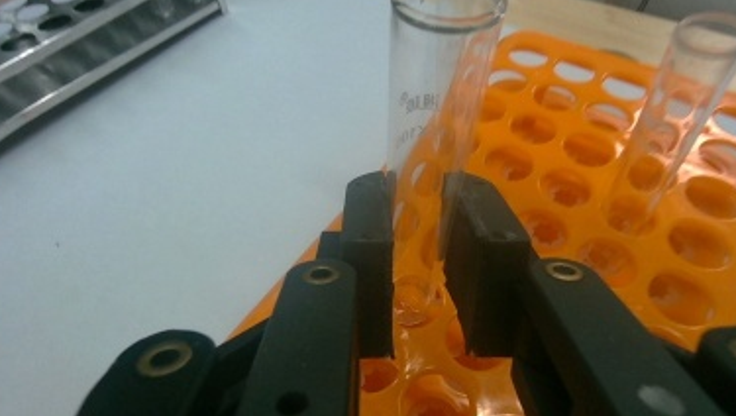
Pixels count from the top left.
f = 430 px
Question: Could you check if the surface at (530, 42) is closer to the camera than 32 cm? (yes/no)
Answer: yes

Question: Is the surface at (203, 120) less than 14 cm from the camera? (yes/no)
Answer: no

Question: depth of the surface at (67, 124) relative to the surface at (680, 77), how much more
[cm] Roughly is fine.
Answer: About 18 cm.

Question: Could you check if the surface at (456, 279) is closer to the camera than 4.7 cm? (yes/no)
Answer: no

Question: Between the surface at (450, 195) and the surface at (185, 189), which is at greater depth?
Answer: The surface at (185, 189), I'd say.

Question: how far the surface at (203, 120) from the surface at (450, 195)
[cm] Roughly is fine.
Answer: approx 22 cm

